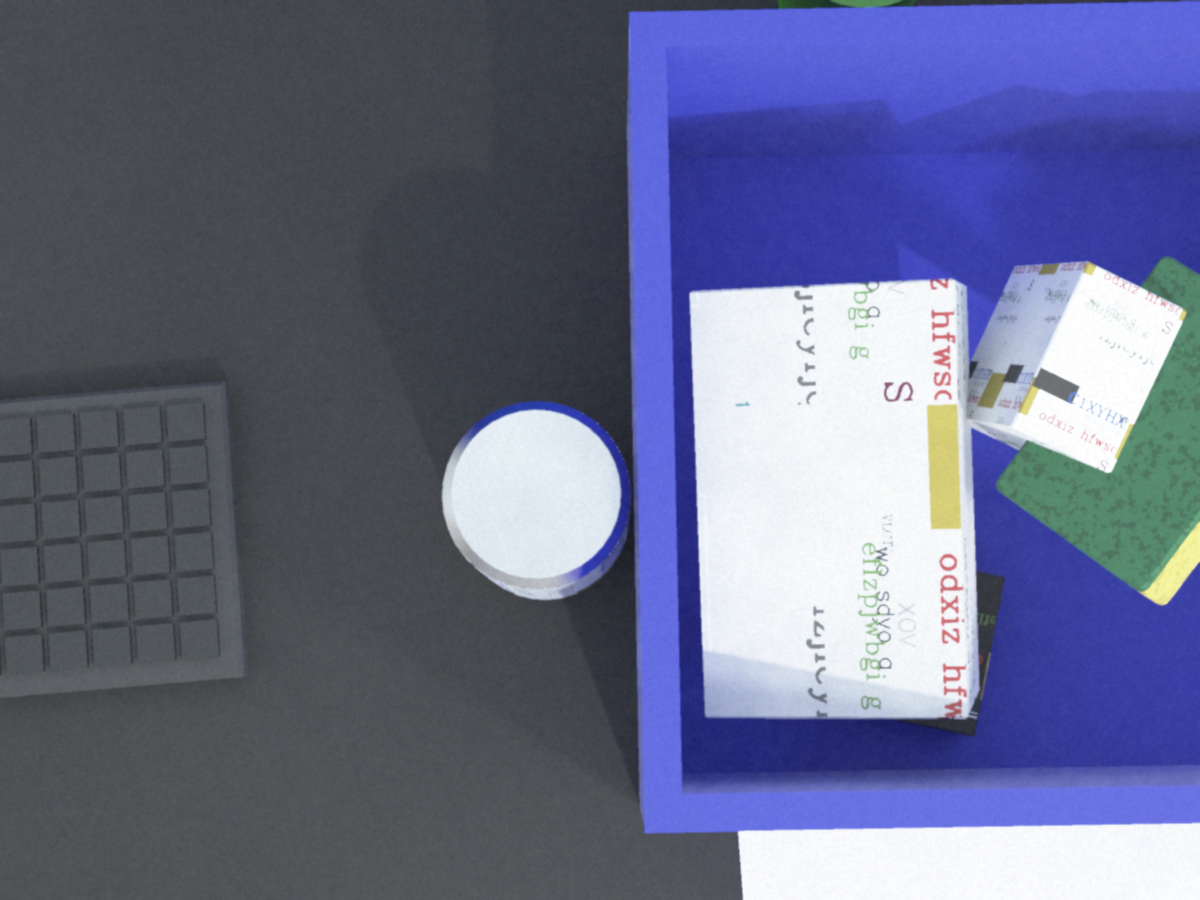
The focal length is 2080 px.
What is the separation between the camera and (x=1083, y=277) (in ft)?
2.471

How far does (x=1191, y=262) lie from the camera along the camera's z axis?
929mm

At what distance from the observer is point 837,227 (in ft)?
3.058

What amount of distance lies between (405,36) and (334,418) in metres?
0.178

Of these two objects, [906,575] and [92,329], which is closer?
[906,575]

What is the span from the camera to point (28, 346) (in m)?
0.932

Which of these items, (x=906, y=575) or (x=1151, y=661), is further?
(x=1151, y=661)

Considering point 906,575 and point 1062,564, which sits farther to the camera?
point 1062,564

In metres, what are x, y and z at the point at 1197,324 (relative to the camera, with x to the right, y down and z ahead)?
(0.217, -0.046, 0.756)

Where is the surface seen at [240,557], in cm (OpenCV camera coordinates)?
(-15.9, 4.7, 91.8)

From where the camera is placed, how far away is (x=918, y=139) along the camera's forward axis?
0.910 m

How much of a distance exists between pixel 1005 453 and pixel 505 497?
24.2cm

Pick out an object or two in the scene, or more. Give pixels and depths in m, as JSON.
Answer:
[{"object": "can", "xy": [538, 499], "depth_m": 0.812}, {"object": "sponge", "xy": [1146, 475], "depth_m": 0.753}]

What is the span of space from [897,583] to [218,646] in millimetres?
304

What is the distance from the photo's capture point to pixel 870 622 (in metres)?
0.779

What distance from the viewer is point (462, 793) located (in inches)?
35.77

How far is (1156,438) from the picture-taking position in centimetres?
75.4

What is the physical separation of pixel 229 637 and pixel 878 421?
30.8 centimetres
